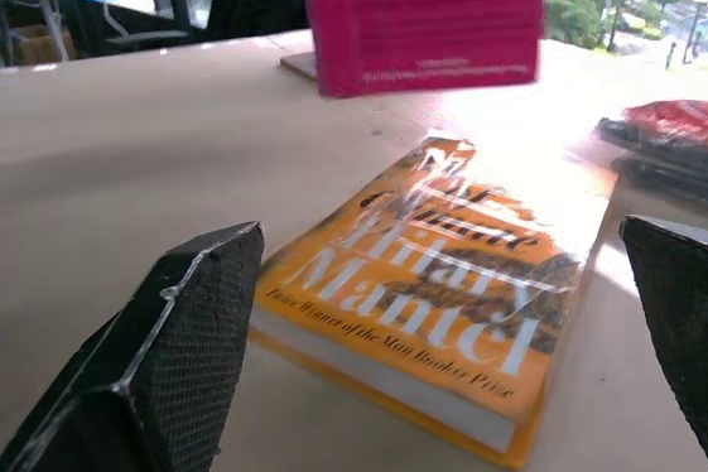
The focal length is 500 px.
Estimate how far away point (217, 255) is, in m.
0.080
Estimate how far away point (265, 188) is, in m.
0.340
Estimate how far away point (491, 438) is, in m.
0.183
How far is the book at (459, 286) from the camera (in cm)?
25.8
